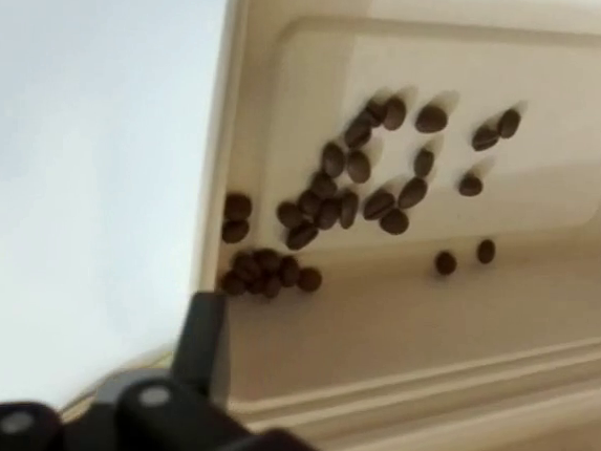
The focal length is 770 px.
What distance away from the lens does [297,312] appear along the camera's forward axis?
268mm

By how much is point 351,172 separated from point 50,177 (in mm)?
97

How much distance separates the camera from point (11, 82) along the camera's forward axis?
208mm

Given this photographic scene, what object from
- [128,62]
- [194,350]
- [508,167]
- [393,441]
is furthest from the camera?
[508,167]

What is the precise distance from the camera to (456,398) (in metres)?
0.265

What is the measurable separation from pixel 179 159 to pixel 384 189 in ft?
0.246

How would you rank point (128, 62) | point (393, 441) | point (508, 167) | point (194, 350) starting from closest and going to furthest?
1. point (194, 350)
2. point (128, 62)
3. point (393, 441)
4. point (508, 167)

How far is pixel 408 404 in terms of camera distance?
0.838ft

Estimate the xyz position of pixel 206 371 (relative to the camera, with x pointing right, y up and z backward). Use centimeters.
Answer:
(-1.6, -2.4, -12.6)

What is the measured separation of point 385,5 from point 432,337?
0.115 metres

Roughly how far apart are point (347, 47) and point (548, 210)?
0.126 metres

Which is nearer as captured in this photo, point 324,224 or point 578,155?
point 324,224

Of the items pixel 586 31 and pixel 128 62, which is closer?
pixel 128 62

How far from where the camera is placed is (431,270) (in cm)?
30.4

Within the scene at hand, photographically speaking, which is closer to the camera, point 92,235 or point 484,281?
point 92,235

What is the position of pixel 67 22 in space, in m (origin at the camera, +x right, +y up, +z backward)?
(-0.063, 0.055, -0.208)

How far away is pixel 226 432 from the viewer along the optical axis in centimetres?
10.5

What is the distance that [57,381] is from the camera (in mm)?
251

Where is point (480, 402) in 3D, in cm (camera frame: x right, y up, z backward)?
(6.3, -6.2, -27.0)

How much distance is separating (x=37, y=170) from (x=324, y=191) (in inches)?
3.58

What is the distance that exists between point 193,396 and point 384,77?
0.162m

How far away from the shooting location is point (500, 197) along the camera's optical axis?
303 mm

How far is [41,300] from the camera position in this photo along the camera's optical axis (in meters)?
0.237
